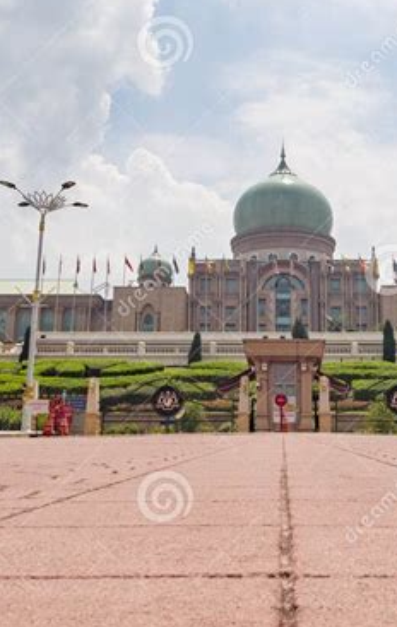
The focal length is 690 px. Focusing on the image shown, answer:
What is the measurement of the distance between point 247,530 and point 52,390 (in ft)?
104

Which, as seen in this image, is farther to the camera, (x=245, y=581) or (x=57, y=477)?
(x=57, y=477)

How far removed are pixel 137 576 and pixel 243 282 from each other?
60171mm

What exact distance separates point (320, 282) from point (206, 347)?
19368 mm

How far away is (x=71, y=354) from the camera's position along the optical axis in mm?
45455

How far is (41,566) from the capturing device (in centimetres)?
219

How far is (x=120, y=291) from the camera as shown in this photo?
6389 centimetres

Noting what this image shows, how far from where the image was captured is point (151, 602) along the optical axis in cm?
167

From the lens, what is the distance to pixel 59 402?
2123cm

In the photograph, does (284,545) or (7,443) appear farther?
(7,443)

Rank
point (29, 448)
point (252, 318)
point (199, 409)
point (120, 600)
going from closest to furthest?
1. point (120, 600)
2. point (29, 448)
3. point (199, 409)
4. point (252, 318)

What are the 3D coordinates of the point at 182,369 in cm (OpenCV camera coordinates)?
(-84, 311, 3755)

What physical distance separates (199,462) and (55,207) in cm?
1946

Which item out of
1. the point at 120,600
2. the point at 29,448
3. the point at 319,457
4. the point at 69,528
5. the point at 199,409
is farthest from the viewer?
the point at 199,409

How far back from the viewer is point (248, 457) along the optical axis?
9231 mm

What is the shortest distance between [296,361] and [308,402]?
191 centimetres

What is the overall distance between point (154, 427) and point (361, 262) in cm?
4018

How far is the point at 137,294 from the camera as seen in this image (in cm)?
6213

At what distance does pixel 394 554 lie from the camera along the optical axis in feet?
7.23

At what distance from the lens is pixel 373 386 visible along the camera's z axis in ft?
104

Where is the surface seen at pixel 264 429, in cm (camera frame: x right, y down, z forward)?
(281, 499, 2910)

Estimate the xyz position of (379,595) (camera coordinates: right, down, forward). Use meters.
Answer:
(0.46, 0.72, 1.65)

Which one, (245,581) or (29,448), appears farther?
(29,448)
